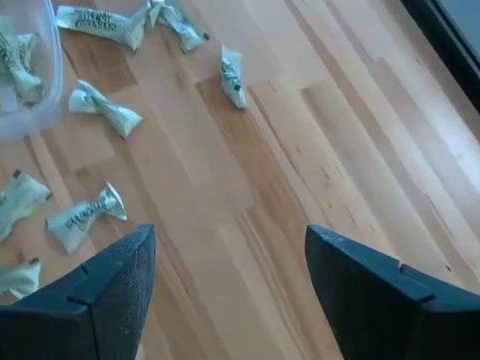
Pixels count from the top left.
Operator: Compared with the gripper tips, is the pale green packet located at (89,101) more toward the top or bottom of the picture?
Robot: top
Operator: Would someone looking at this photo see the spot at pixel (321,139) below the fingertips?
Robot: no
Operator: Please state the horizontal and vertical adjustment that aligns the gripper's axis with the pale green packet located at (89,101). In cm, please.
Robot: left 10.1 cm, then up 2.5 cm
